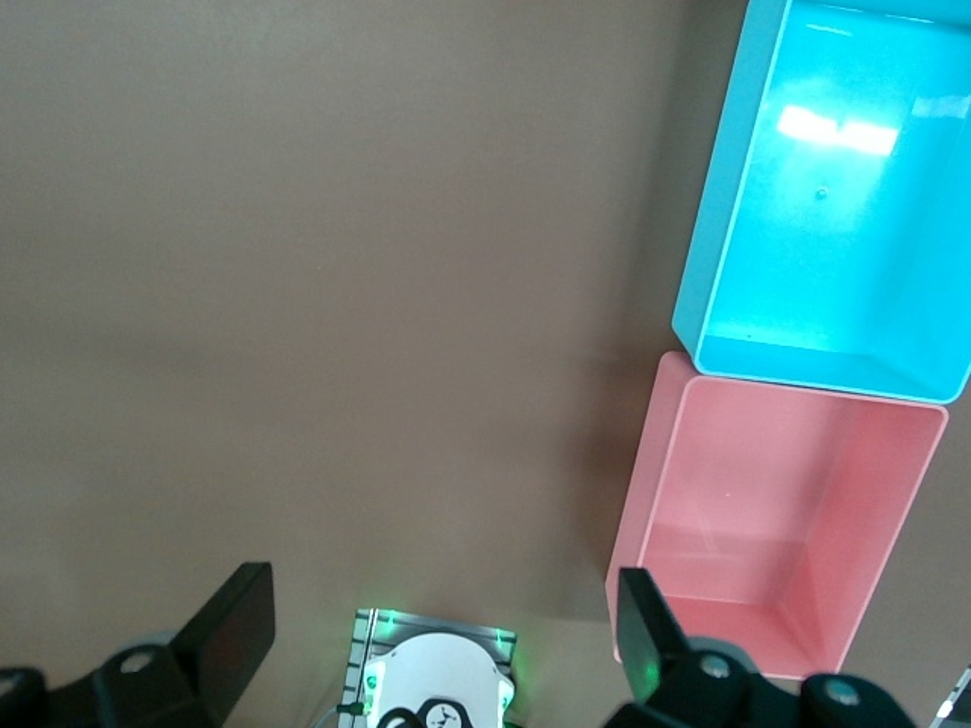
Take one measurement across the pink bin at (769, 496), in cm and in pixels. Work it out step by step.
Real size ≈ 25.3 cm
Edge pixels: (629, 485), (890, 549)
Size in the image = √((890 - 629)² + (549 - 485)²) = 269 px
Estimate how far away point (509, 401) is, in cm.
61.3
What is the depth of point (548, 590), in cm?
69.3
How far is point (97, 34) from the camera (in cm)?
49.7
